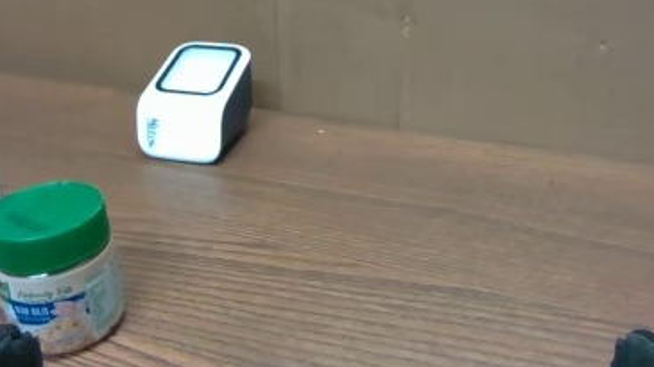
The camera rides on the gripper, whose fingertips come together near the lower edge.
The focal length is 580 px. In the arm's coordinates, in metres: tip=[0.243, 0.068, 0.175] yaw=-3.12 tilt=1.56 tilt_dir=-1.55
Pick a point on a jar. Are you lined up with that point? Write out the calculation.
Jar: at (52, 255)
Spot straight below the gripper: below the image
Offset right in the image ≈ -0.151 m
Offset up in the image ≈ 0.183 m
Image right, in the arm's axes = (cos(yaw), sin(yaw)) = (cos(-3.12), sin(-3.12)) = (-1.000, -0.022)
Image up, in the arm's axes = (-sin(yaw), cos(yaw)) = (0.022, -1.000)
Move = offset right * image right + offset up * image up = -0.151 * (-1.000, -0.022) + 0.183 * (0.022, -1.000) = (0.155, -0.180) m
Goal = tip + move = (0.243, 0.068) + (0.155, -0.180) = (0.398, -0.112) m
Distance to move = sqrt(0.155^2 + (-0.180)^2) = 0.238 m
Lined up (within 0.02 m)? 0.238 >= 0.02, so no
